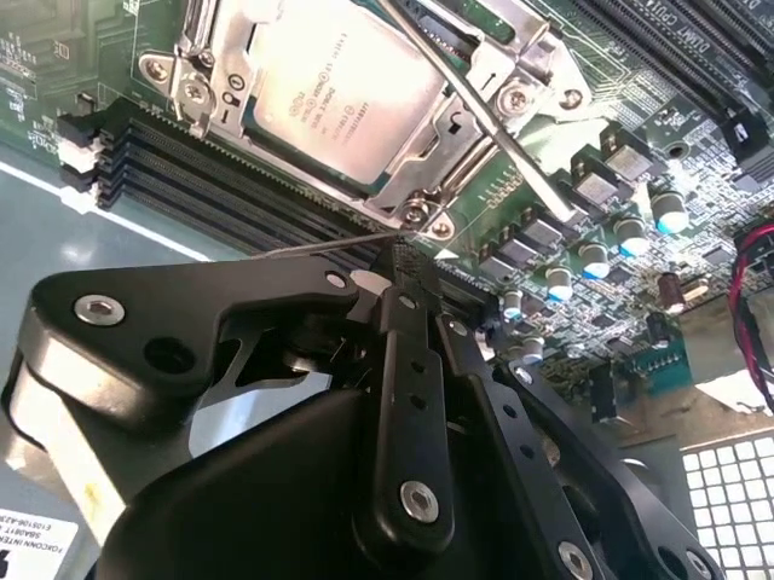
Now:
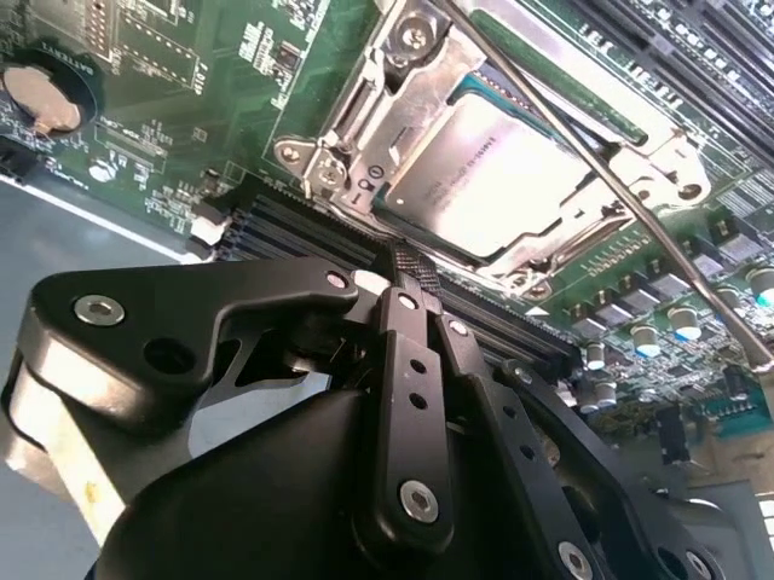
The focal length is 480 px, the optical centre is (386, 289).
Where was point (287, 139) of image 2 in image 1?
[149, 53]
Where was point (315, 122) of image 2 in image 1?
[173, 30]
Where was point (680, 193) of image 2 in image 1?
[561, 103]
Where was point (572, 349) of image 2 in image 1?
[488, 297]
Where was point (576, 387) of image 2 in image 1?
[491, 336]
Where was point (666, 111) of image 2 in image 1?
[529, 1]
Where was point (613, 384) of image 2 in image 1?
[540, 340]
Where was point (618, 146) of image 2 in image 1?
[477, 41]
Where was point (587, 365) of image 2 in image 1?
[503, 313]
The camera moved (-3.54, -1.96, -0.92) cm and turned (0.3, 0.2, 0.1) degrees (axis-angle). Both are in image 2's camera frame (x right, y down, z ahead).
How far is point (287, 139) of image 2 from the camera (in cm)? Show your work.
Match in image 1: (149, 53)
Lens distortion: small
Corrected for the turn = (149, 53) rotated by (-0.3, -0.2, -0.1) degrees = (147, 56)
Shift in x = 147 - 287 = -140 px
Pixels from centre = 147 - 386 = -239 px
Depth = (focal length × move right - pixels from centre × move ahead) / shift = (480 × (-3.54) - (-239) × (-0.92)) / (-140) = (-1699.2 - 219.88) / (-140) = -1919.08 / (-140) = 13.7 cm
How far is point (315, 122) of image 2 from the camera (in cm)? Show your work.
Match in image 1: (173, 30)
Lens distortion: small
Corrected for the turn = (173, 30) rotated by (-0.3, -0.2, -0.1) degrees = (171, 33)
Shift in x = 171 - 315 = -144 px
Pixels from centre = 171 - 386 = -215 px
Depth = (focal length × move right - pixels from centre × move ahead) / shift = (480 × (-3.54) - (-215) × (-0.92)) / (-144) = (-1699.2 - 197.8) / (-144) = -1897 / (-144) = 13.2 cm
